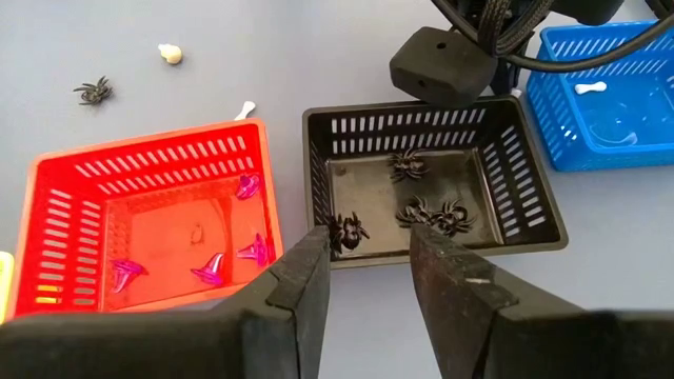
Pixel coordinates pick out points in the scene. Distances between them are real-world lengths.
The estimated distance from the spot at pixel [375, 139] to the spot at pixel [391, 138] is 1.3 centimeters.
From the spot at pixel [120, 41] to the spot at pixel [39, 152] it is 13.1 centimeters.
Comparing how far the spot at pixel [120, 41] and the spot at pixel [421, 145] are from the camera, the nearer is the spot at pixel [421, 145].
